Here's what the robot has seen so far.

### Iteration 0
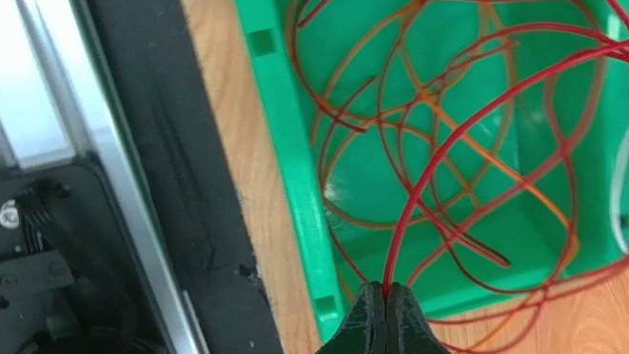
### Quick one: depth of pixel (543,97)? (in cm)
24.4

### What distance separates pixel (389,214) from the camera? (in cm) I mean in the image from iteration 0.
28.9

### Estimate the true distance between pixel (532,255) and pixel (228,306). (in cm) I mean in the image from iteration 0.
14.7


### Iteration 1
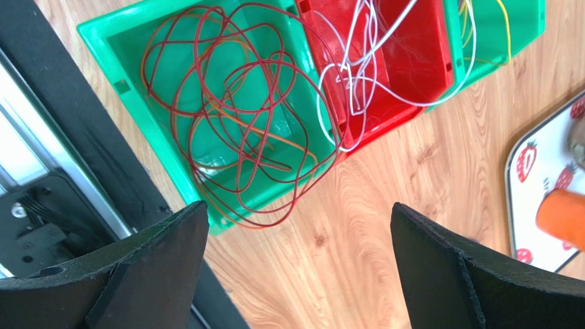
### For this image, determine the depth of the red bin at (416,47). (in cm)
29.6

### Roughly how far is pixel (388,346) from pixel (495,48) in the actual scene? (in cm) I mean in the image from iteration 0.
19.5

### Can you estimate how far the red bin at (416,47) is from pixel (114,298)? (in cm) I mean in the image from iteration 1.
29.9

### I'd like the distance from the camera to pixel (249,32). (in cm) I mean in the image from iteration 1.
28.0

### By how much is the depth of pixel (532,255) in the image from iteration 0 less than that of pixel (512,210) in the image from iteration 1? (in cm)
24.8

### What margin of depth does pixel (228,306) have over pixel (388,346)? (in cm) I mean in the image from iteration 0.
20.3

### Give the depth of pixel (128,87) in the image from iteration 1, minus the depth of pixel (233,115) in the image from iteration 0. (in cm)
-7.5

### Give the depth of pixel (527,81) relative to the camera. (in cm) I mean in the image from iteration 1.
45.0

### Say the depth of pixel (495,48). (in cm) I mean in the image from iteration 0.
26.4

